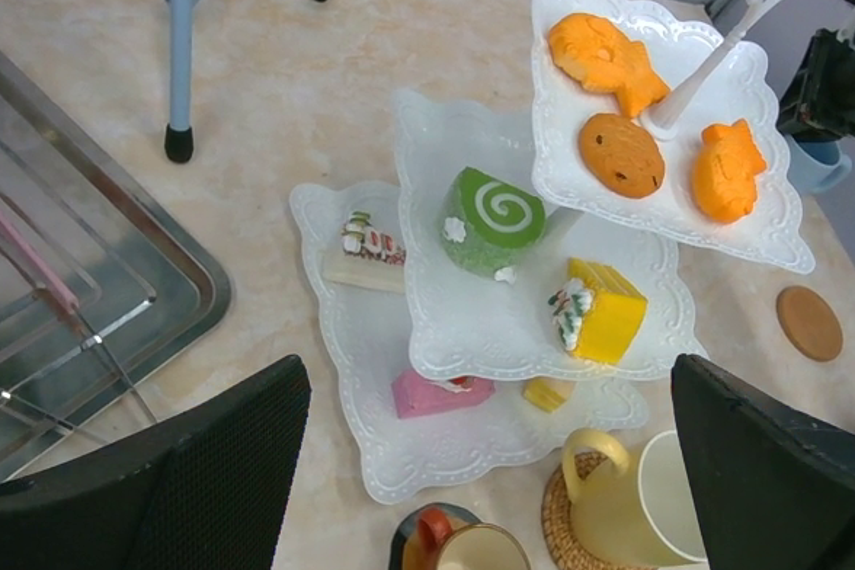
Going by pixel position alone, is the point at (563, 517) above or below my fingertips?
below
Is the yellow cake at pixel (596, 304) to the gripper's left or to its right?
right
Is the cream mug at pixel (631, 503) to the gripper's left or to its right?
right
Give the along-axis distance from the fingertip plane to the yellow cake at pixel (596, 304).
135 mm
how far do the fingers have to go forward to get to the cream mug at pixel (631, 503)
65 mm
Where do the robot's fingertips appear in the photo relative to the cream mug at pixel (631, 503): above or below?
above
